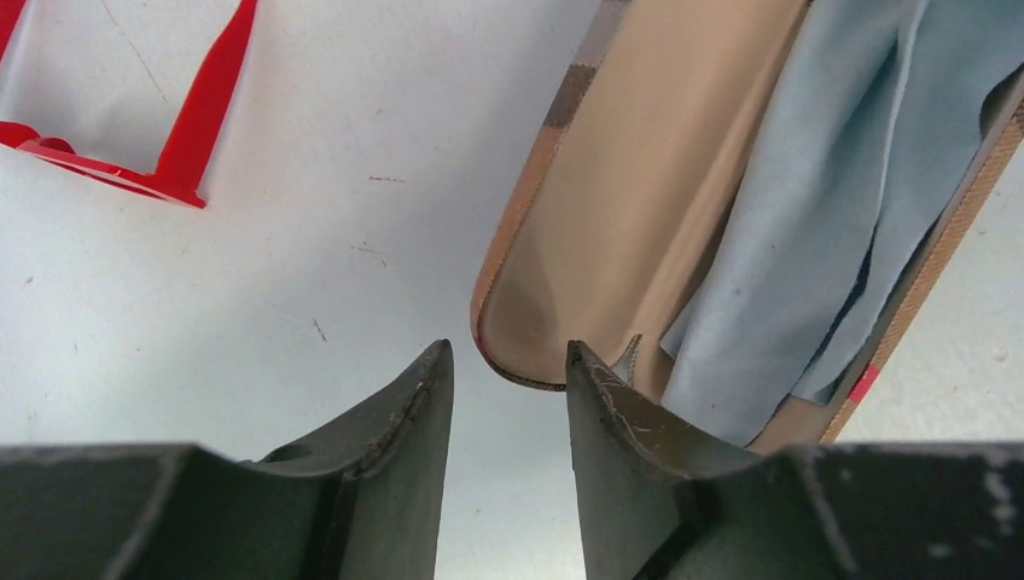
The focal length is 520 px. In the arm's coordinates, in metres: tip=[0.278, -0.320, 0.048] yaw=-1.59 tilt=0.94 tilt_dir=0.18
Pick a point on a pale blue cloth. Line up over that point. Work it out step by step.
Pale blue cloth: at (835, 204)
Going straight down, the gripper lands at: (509, 353)
Offset right in the picture ≈ 0.091 m
Offset up in the picture ≈ 0.042 m
Picture right, in the arm's axes = (cos(yaw), sin(yaw)) = (cos(-1.59), sin(-1.59)) = (-0.019, -1.000)
Picture up, in the arm's axes = (-sin(yaw), cos(yaw)) = (1.000, -0.019)
Move = offset right × picture right + offset up × picture up = 0.091 × (-0.019, -1.000) + 0.042 × (1.000, -0.019) = (0.040, -0.092) m
Target = tip + move = (0.278, -0.320) + (0.040, -0.092) = (0.318, -0.412) m
Length of the move = √(0.040² + (-0.092)²) = 0.100 m
Lined up already (within 0.02 m)? 0.100 ≥ 0.02, so no
